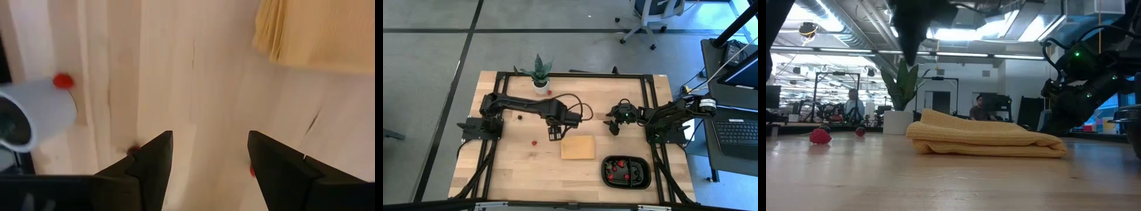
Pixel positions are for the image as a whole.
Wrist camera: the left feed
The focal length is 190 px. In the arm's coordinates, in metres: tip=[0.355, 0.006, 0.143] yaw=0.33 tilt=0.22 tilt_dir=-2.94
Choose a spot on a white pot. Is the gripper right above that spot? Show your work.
White pot: at (35, 111)
Spot straight below the gripper: (222, 87)
Gap right in the image ≈ -0.232 m
Gap up in the image ≈ -0.028 m
Image right, in the arm's axes = (cos(yaw), sin(yaw)) = (cos(0.33), sin(0.33)) = (0.946, 0.324)
Image up, in the arm's axes = (-sin(yaw), cos(yaw)) = (-0.324, 0.946)
Move = gap right * image right + gap up * image up = -0.232 * (0.946, 0.324) + (-0.028) * (-0.324, 0.946) = (-0.210, -0.102) m
Goal = tip + move = (0.355, 0.006) + (-0.210, -0.102) = (0.145, -0.096) m
Distance to move = sqrt((-0.210)^2 + (-0.102)^2) = 0.233 m
Lined up (within 0.02 m)? 0.233 >= 0.02, so no
